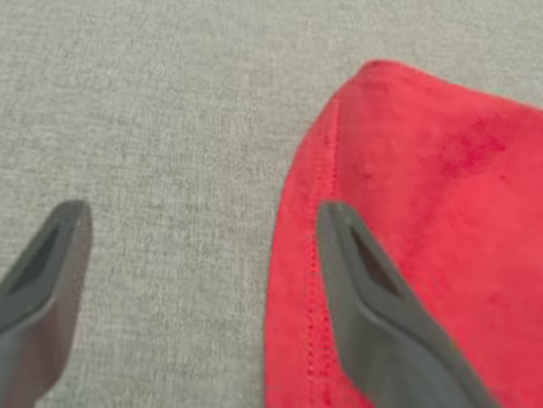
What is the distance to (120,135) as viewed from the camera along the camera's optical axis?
0.194 m

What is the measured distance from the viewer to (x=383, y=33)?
0.273m

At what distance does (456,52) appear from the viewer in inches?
10.70

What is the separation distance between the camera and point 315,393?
0.141 meters

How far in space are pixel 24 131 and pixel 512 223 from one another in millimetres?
163

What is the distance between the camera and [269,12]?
0.268 metres

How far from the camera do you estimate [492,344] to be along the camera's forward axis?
162 millimetres

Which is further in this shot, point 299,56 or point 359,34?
point 359,34

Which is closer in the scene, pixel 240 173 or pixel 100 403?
pixel 100 403

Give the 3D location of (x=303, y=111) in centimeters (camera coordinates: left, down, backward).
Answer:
(-1.3, -3.6, -22.2)

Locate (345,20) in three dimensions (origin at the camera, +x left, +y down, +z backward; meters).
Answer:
(-0.036, -0.088, -0.276)

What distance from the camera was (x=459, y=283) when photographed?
0.173m

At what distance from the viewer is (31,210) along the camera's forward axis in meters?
0.166

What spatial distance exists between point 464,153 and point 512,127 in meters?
0.027

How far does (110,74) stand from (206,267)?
9.4 centimetres

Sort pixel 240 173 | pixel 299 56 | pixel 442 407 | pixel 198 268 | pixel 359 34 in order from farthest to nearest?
pixel 359 34, pixel 299 56, pixel 240 173, pixel 198 268, pixel 442 407

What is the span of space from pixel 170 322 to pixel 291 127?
0.092 meters

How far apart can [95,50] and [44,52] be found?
0.82 inches

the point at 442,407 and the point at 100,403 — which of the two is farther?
the point at 100,403

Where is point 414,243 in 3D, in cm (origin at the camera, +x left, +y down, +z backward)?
(-4.2, 1.1, -17.5)

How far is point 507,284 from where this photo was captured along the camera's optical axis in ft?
0.577

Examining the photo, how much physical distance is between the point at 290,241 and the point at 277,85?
0.080 meters

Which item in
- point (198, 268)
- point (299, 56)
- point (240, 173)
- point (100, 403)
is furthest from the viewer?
point (299, 56)
